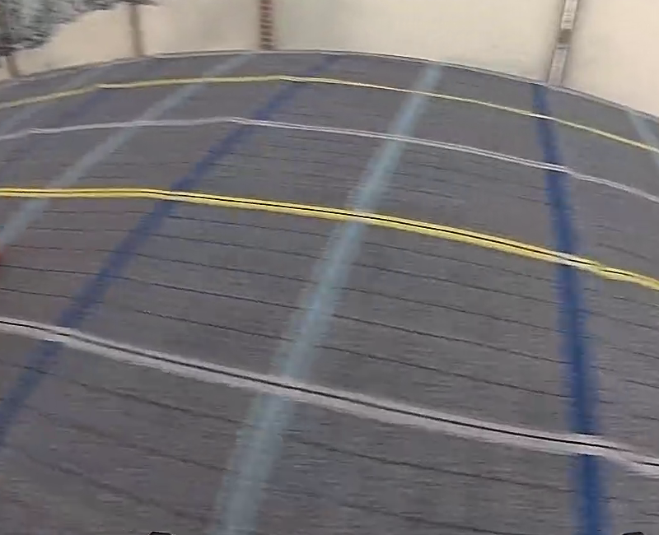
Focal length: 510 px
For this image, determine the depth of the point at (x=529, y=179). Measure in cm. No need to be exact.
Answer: The distance between the lens and the point at (x=529, y=179) is 32 cm.
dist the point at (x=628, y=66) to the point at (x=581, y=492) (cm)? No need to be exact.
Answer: A straight line from the point at (x=628, y=66) to the point at (x=581, y=492) would be 77 cm long.
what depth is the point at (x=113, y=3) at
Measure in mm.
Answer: Measured from the camera, the point at (x=113, y=3) is 1080 mm away.
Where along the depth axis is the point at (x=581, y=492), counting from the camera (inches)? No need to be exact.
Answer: Relative to the camera, the point at (x=581, y=492) sits at a depth of 5 in.
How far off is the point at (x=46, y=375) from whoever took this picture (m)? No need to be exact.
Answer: The point at (x=46, y=375) sits 0.18 m from the camera.
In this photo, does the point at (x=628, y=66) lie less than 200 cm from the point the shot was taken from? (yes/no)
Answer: Yes.
